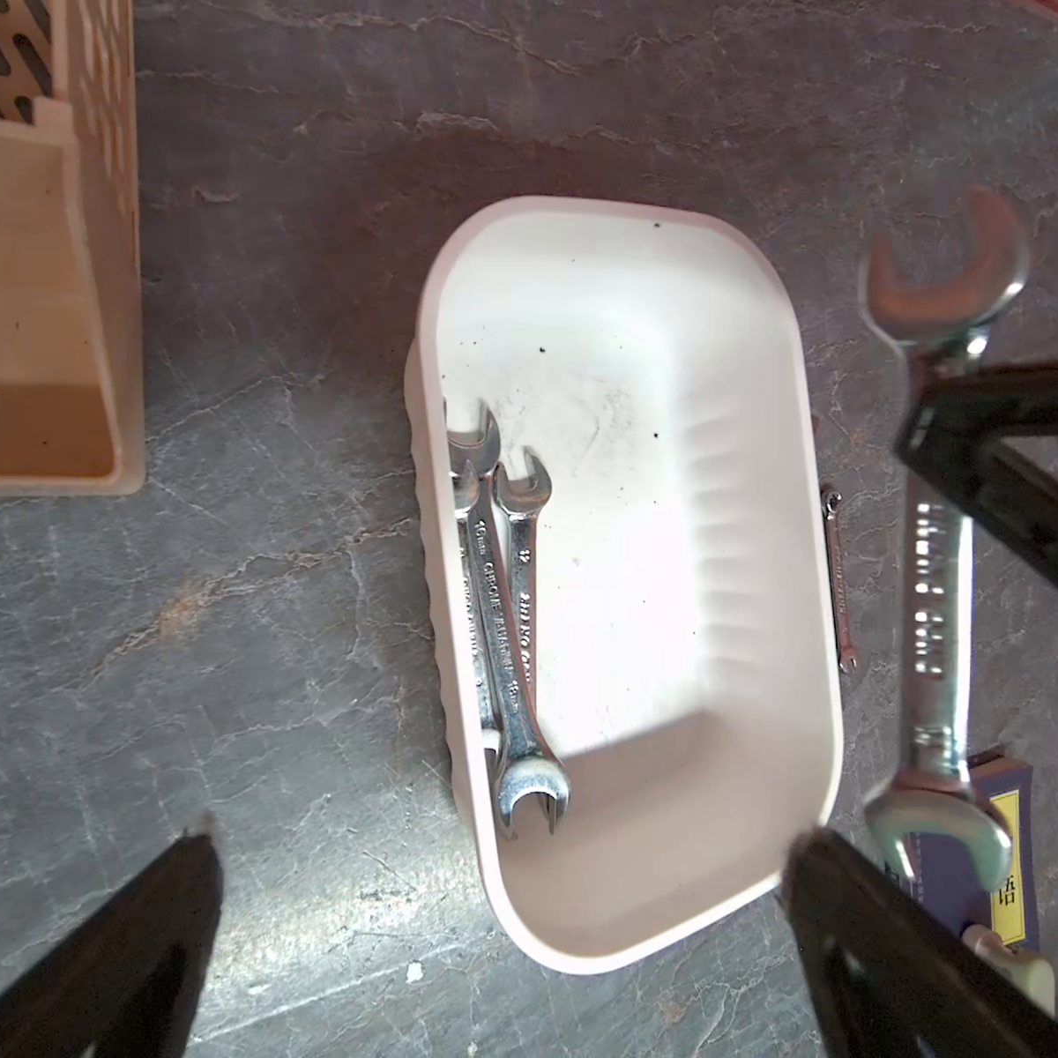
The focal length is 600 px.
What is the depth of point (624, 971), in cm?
28.0
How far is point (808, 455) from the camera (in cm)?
24.6
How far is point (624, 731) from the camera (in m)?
0.280
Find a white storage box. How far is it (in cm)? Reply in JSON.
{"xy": [608, 317], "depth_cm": 28.1}
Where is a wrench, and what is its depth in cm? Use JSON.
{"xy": [532, 773], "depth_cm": 24.5}
